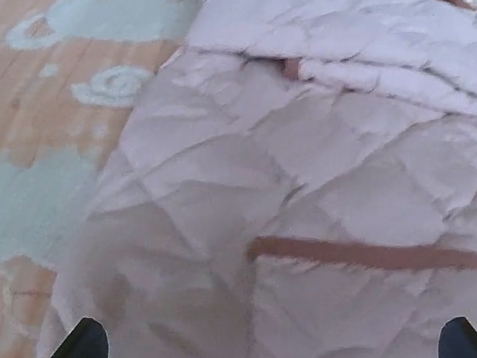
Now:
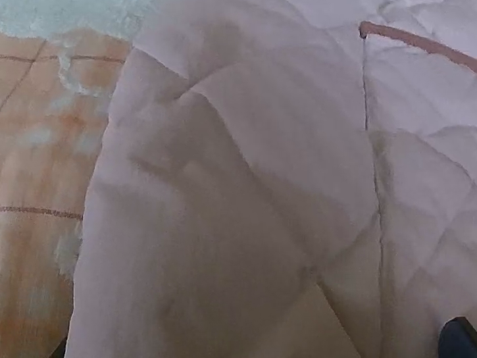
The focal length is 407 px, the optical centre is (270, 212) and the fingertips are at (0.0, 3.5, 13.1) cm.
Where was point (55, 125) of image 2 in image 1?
out of view
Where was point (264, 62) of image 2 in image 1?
[145, 322]
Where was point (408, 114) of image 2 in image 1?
[285, 346]
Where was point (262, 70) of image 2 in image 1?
[142, 333]
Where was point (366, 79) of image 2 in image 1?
[248, 310]
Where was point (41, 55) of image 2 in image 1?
out of view
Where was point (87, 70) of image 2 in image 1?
[25, 307]
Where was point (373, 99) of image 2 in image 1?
[252, 333]
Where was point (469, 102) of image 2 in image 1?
[355, 318]
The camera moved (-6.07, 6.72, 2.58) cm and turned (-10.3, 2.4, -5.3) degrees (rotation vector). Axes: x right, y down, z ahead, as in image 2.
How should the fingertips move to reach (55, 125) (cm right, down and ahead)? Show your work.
Match in image 1: out of view, so can't triangulate
Depth by eye ~ 14.3 cm
Right of the camera ~ -8.6 cm
Down from the camera ~ -3.5 cm
Offset = (right, down, depth) - fingertips = (-8.6, -3.5, 14.3) - (0.0, 3.5, 13.1) = (-8.6, -7.0, 1.2) cm
Between the fingers? no
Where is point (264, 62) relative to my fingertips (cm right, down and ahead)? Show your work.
Match in image 1: (145, 322)
Lens distortion: too large to triangulate
Depth by eye ~ 14.1 cm
Right of the camera ~ -0.2 cm
Down from the camera ~ -5.5 cm
Offset = (right, down, depth) - fingertips = (-0.2, -5.5, 14.1) - (0.0, 3.5, 13.1) = (-0.2, -9.0, 1.0) cm
Between the fingers? no
